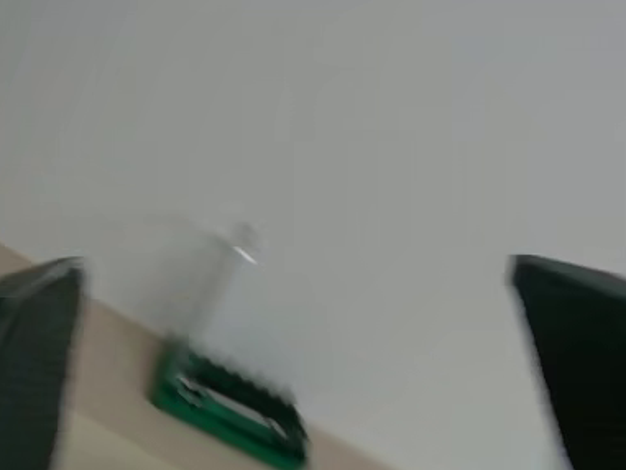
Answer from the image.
Prompt: does the spot at pixel (214, 360) exceed 430 millimetres in distance from the camera
Response: Yep

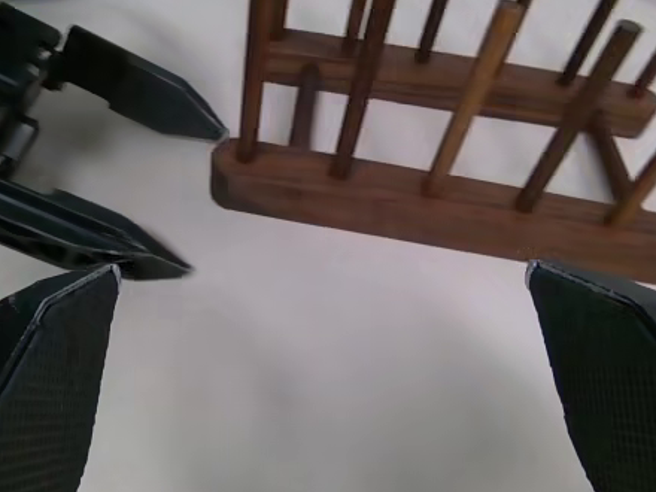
Prompt: does the spot at pixel (480, 237) exceed 200 millimetres in distance from the camera
Response: Yep

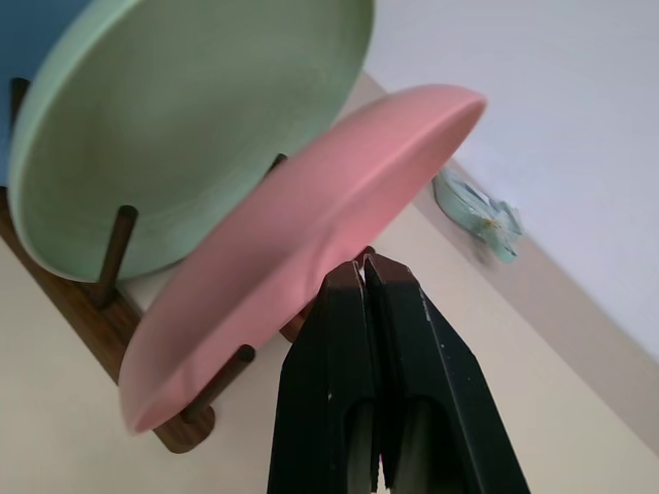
Prompt: does the spot at pixel (70, 252) exceed 73 millimetres in distance from the camera
Response: Yep

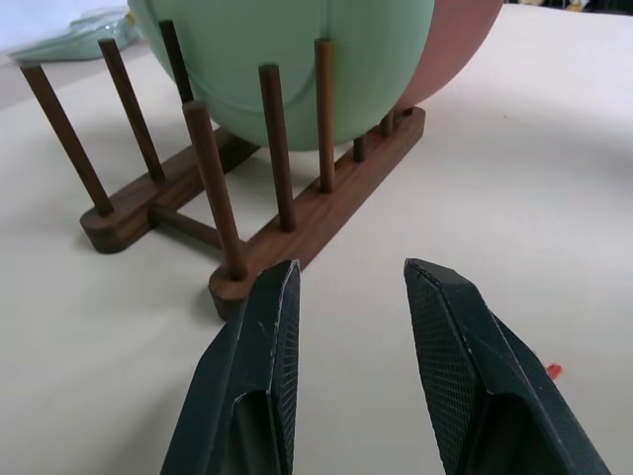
Prompt: does the spot at pixel (529, 369) exceed 31 millimetres in distance from the camera
Response: Yep

